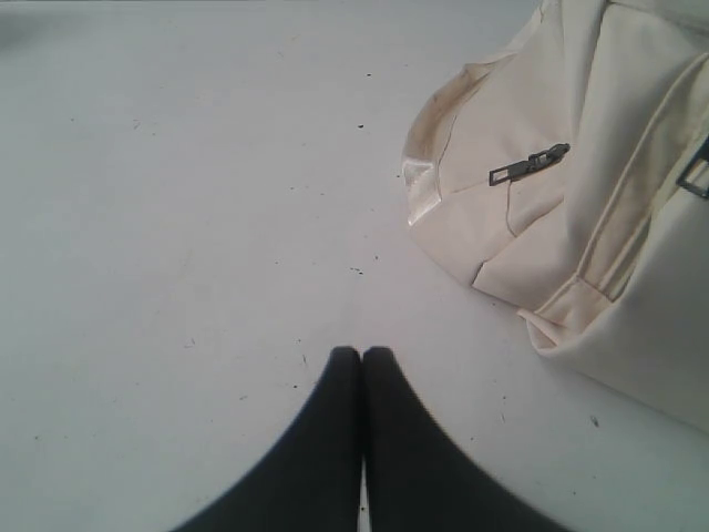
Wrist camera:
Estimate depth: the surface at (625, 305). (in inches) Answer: Approx. 7.9 in
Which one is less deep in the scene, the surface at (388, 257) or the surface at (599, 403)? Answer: The surface at (599, 403)
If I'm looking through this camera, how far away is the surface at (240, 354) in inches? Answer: Approx. 11.3 in
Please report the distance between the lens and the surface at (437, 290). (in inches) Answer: Approx. 12.3 in
